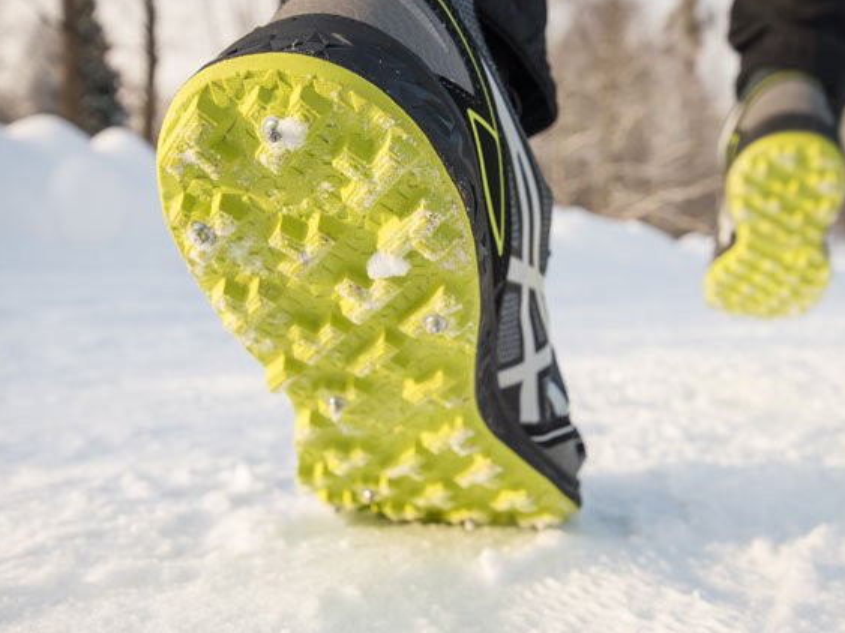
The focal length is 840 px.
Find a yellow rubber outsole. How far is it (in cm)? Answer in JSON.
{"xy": [344, 287], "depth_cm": 34.6}
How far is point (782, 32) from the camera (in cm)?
65.7
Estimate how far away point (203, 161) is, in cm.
32.7
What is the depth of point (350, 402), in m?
0.367
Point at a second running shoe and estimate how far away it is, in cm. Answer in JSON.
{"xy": [776, 200], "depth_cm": 64.1}
